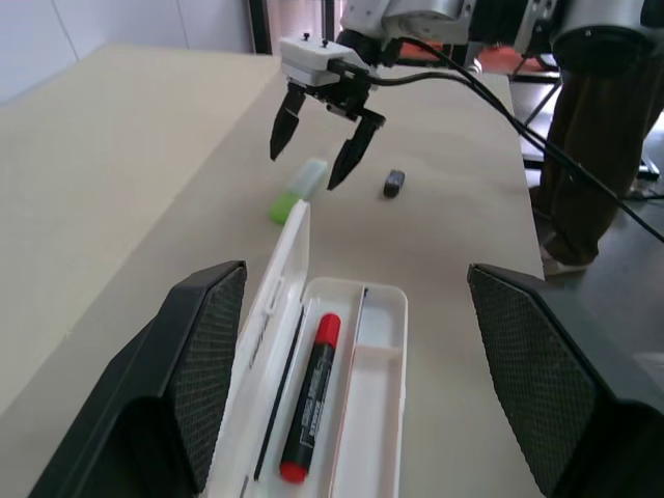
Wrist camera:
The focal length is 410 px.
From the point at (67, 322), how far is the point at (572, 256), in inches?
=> 50.4
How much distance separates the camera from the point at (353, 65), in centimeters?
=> 32.3
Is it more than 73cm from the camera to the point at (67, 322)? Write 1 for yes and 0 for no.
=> 0
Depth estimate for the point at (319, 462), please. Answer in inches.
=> 9.8
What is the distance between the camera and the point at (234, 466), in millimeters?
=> 219
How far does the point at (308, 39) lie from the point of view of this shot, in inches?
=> 13.0
